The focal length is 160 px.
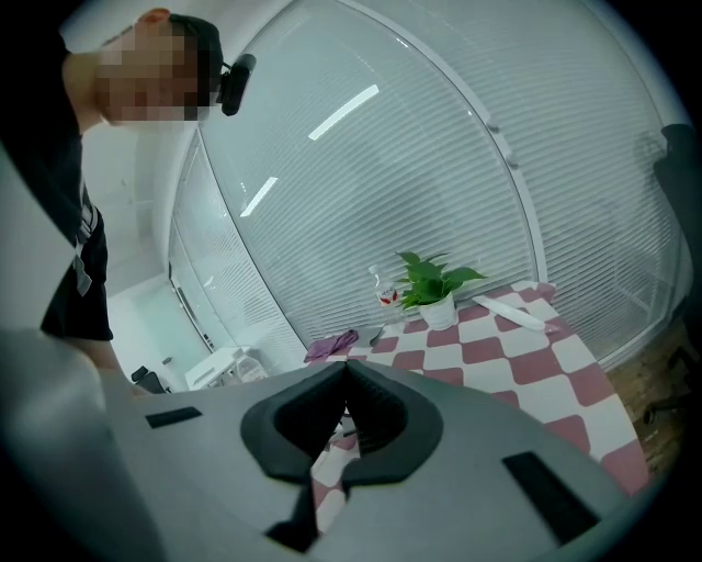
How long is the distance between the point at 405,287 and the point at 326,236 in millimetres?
342

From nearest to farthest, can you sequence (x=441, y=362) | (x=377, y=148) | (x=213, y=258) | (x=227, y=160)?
(x=441, y=362) < (x=377, y=148) < (x=227, y=160) < (x=213, y=258)

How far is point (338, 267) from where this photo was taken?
2.126 feet

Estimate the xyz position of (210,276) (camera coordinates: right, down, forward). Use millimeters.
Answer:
(-1211, -20, 1188)

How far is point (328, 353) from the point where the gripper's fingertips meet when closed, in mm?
549

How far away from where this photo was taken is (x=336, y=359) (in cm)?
54.8

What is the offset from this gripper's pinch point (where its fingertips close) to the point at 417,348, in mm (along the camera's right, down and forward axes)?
(186, 134, 299)

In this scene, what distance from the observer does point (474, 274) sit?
31.6 cm

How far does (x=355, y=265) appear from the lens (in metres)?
0.61

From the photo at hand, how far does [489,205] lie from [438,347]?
42.6 centimetres

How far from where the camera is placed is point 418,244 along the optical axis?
1.641ft

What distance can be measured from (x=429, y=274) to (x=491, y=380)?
0.26 metres

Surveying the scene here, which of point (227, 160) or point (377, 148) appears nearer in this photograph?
point (377, 148)

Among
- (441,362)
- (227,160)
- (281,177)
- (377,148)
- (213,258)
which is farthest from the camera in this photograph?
(213,258)

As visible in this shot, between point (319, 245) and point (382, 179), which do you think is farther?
point (319, 245)

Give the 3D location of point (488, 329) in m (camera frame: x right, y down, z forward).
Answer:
(0.326, 0.121, 0.315)

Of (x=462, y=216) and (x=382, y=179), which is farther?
(x=382, y=179)

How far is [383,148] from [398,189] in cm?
13.8

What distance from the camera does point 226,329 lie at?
146.6 cm

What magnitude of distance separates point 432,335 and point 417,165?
1.615 ft

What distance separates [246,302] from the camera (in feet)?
3.40

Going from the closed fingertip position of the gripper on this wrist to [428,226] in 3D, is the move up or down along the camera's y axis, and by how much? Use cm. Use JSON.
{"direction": "up", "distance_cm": 21.2}

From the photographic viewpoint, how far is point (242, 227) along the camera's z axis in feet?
2.59

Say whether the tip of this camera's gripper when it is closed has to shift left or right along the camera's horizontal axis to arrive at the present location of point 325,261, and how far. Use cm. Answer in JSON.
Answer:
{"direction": "left", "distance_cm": 9.3}

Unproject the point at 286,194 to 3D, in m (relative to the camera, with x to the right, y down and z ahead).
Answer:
(-0.260, -0.344, 0.617)

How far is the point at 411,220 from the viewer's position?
0.48m

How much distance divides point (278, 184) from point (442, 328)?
0.80 metres
